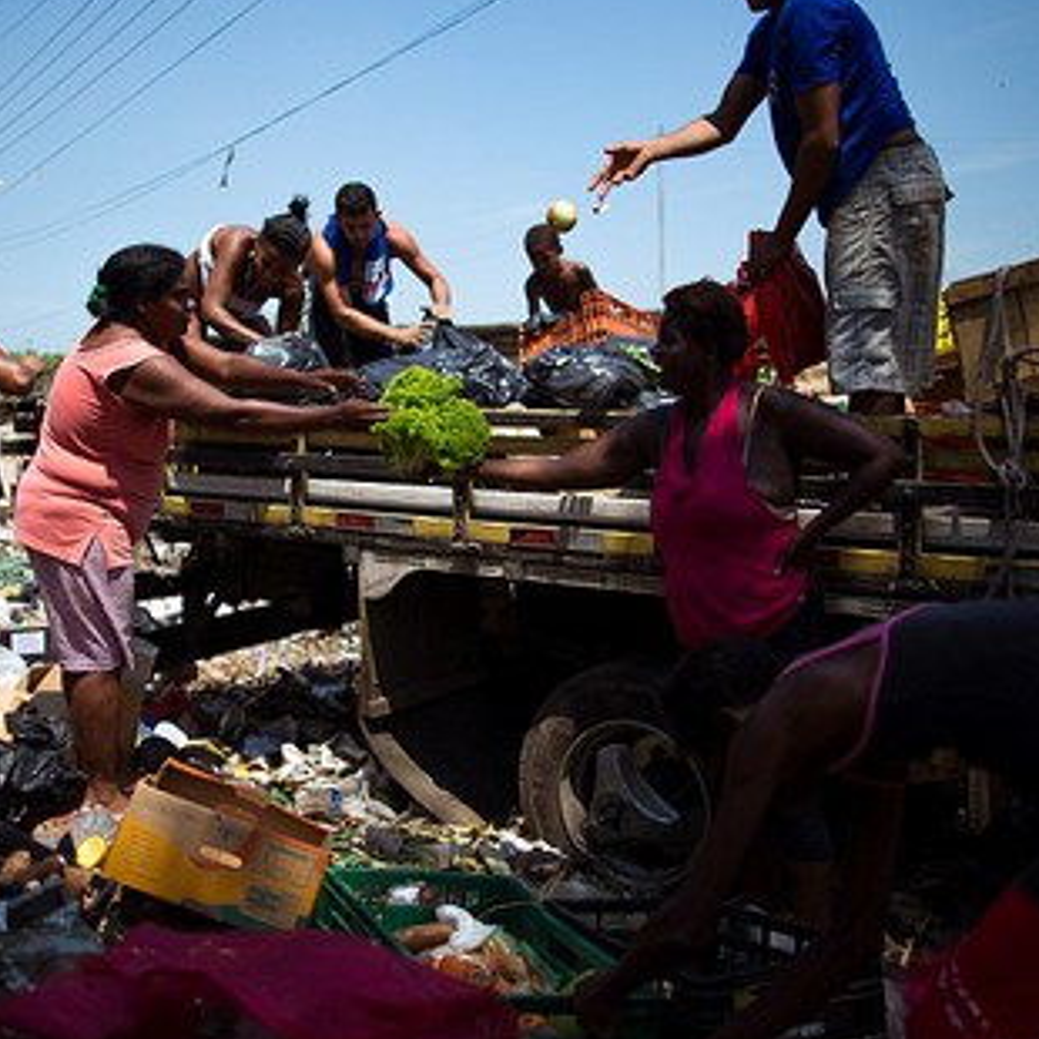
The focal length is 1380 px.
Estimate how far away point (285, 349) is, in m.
6.402
